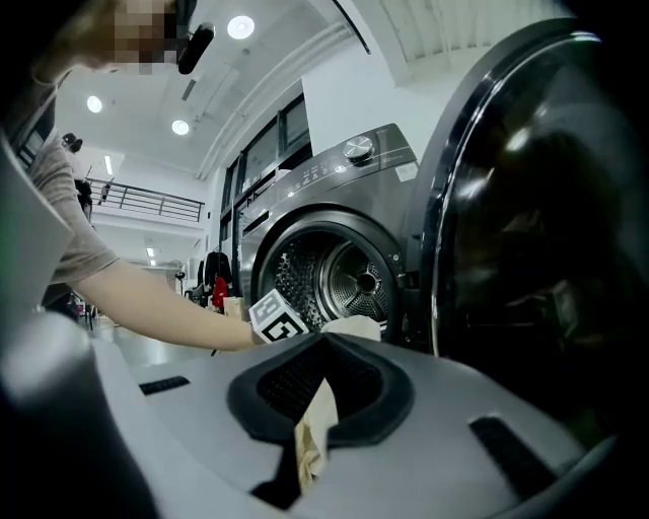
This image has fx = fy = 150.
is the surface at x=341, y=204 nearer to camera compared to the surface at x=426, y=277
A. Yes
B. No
B
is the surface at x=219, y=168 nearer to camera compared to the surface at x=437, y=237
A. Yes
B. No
B
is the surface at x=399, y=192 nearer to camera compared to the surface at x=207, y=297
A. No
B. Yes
B
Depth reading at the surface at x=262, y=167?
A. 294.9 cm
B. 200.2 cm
A
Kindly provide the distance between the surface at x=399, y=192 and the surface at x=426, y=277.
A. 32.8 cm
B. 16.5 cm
B
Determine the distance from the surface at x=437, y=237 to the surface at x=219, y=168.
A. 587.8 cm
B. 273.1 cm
A
